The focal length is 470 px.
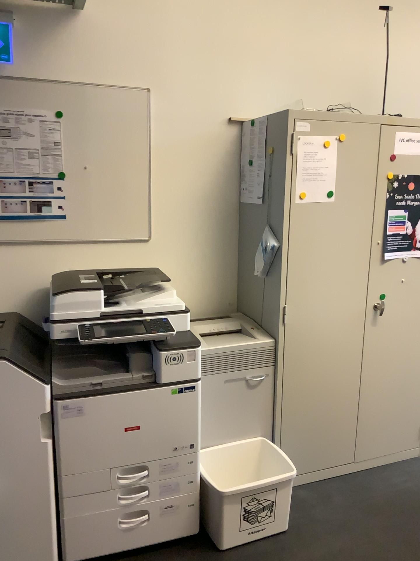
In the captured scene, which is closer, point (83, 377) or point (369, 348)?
point (83, 377)

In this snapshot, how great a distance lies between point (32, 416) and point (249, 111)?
6.07ft

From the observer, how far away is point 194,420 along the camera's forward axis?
6.46 ft

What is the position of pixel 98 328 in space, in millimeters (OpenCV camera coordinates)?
(-445, 218, 1872)

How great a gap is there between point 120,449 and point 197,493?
1.42 feet

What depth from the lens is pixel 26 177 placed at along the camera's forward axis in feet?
7.18

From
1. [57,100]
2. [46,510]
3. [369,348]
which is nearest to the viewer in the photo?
[46,510]

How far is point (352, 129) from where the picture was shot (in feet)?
7.19

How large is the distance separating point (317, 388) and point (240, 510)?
719 mm

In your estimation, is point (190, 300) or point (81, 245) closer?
point (81, 245)

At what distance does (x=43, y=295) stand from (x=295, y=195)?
1.32 metres

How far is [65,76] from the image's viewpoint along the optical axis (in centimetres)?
217

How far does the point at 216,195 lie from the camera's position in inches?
101

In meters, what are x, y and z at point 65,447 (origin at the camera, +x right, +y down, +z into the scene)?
(-0.56, 0.67, 1.80)

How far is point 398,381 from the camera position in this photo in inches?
103

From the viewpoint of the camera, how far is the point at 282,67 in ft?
8.41

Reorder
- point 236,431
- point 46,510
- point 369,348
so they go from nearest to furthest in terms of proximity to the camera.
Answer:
point 46,510, point 236,431, point 369,348

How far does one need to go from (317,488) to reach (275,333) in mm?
879

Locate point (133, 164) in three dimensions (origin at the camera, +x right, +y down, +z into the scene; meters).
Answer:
(-0.38, -0.56, 2.36)

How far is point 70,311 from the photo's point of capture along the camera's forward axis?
189 centimetres

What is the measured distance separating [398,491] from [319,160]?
175cm

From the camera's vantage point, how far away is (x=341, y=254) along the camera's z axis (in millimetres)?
2311

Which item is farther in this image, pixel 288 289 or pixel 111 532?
pixel 288 289
